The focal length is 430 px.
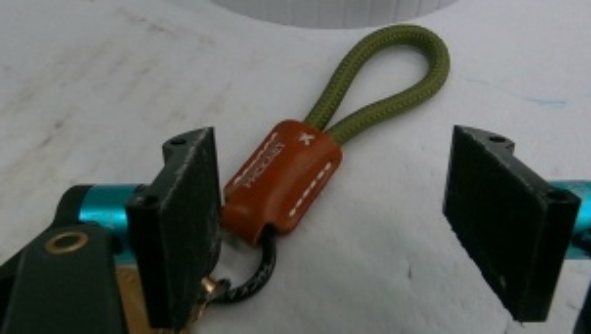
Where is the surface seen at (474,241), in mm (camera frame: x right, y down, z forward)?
(38, 16, 89)

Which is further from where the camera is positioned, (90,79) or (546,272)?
(90,79)

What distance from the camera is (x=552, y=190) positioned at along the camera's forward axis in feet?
0.227

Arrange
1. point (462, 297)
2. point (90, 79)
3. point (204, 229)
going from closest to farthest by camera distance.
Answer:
point (204, 229)
point (462, 297)
point (90, 79)

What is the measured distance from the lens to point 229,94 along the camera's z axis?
154 mm

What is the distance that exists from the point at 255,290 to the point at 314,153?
0.139ft

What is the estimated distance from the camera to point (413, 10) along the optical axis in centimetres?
16.9

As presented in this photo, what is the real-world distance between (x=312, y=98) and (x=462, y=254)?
0.236 feet

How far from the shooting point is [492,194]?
8.1 centimetres

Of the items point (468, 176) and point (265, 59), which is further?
point (265, 59)

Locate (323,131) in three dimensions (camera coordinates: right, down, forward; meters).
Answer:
(0.009, -0.012, 0.141)

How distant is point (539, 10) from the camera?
0.565ft

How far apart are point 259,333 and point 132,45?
0.397 feet

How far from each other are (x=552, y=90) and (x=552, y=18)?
3.9 cm

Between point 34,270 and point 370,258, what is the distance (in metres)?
0.085

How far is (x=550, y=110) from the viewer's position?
0.146 metres

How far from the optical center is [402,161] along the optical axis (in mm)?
137

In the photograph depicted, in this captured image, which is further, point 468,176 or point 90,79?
point 90,79

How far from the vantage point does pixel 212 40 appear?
6.66 inches

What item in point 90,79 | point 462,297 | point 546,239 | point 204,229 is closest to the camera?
point 546,239

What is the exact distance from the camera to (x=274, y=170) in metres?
0.123

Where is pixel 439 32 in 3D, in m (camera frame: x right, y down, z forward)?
(0.056, -0.053, 0.167)

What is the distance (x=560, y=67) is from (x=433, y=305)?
10.5cm
